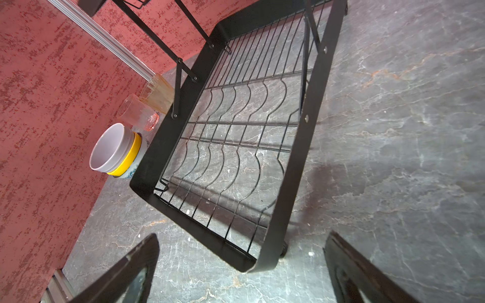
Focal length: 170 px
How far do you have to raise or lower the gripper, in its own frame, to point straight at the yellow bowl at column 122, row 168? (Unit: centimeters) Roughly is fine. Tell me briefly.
Go 13 centimetres down.
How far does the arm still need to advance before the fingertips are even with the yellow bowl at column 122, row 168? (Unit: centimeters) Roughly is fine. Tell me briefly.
About 27 centimetres.
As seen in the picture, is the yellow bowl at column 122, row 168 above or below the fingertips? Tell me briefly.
In the picture, the yellow bowl at column 122, row 168 is above the fingertips.
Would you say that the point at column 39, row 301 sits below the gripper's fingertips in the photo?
Yes.
